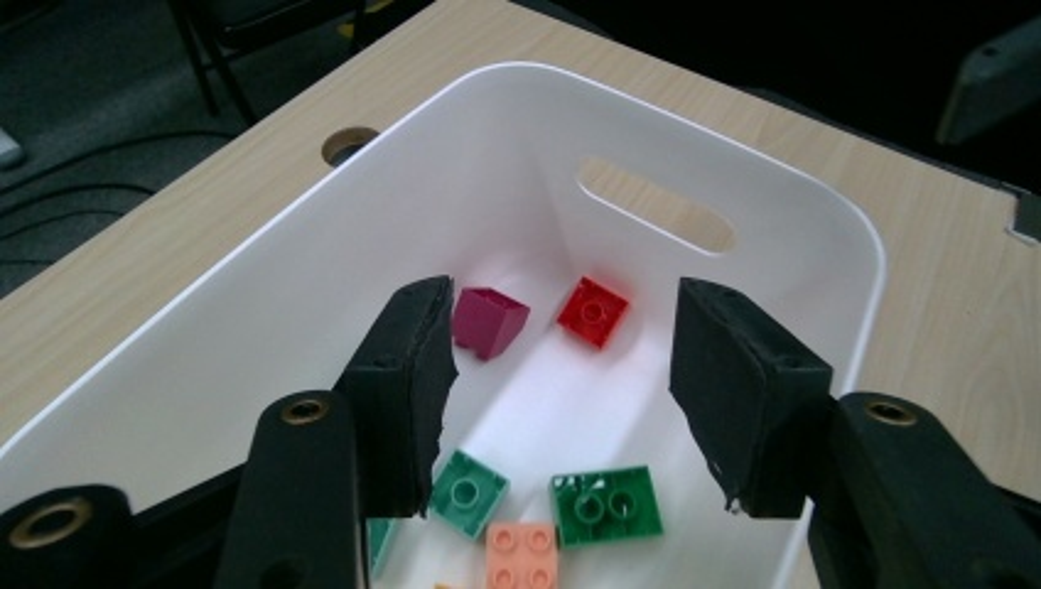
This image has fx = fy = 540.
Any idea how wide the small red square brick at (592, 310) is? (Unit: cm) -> 3 cm.
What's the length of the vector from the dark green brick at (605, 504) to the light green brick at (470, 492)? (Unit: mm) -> 64 mm.
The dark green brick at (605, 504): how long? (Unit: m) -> 0.05 m.
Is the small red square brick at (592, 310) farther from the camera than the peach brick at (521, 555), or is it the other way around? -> The small red square brick.
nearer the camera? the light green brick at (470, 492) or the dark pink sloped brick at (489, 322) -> The light green brick.
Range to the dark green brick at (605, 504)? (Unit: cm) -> 25 cm.
